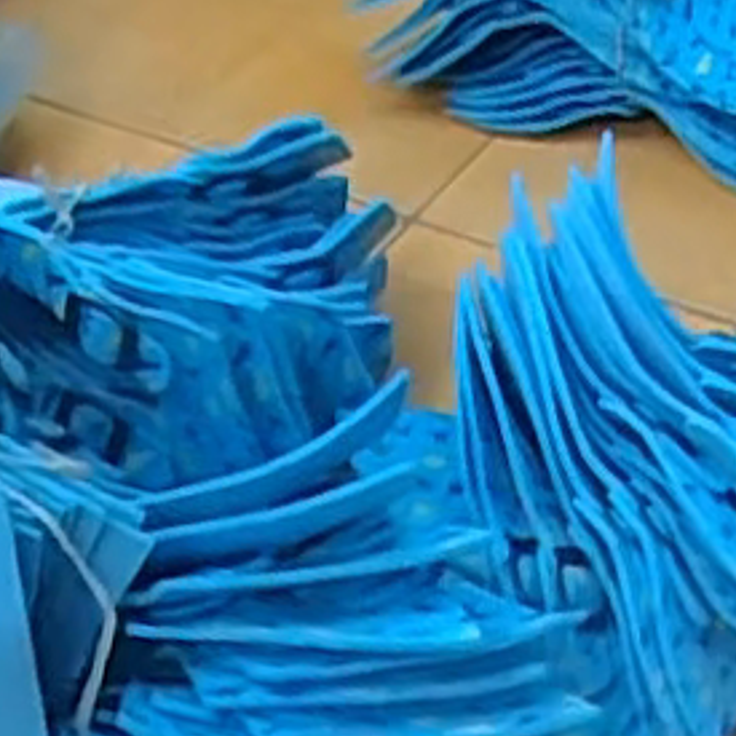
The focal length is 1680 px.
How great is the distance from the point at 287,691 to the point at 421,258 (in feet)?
1.206

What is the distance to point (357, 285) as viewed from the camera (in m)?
0.730

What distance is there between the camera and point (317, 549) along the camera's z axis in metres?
0.596

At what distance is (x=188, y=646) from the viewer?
570 mm

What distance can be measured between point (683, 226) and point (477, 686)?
1.180ft

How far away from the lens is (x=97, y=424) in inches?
27.41

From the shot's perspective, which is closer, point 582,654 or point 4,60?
point 582,654

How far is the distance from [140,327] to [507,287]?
0.141 meters

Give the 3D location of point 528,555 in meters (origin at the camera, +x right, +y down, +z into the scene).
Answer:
(0.061, 0.071, 0.645)

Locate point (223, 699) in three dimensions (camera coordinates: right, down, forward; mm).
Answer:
(-46, 106, 564)

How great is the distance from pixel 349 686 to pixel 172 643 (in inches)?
2.54

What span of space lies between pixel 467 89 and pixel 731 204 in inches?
6.96

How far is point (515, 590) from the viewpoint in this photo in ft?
2.082

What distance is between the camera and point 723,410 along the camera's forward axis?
0.620 meters

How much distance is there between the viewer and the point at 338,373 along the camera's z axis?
2.297 ft

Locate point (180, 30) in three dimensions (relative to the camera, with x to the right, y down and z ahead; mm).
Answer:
(-129, -231, 1150)

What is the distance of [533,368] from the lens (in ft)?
2.140

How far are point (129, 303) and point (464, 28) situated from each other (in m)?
0.364

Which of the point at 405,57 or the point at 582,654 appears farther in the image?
the point at 405,57

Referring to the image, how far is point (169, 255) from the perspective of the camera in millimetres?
707
